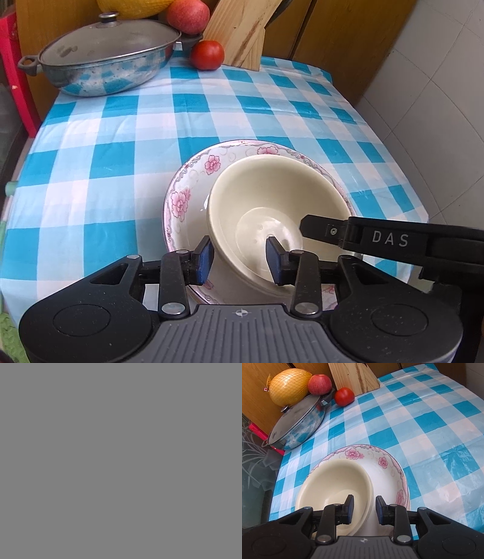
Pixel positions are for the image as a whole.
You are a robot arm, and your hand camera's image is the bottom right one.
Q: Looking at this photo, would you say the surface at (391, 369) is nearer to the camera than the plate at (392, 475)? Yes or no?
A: No.
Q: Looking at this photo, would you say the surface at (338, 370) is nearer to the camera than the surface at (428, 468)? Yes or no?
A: No.
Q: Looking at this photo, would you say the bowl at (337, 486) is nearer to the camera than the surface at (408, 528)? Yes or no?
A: No.
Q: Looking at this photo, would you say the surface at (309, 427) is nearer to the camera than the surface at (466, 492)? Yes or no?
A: No.
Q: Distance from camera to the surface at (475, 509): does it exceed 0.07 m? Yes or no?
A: Yes.
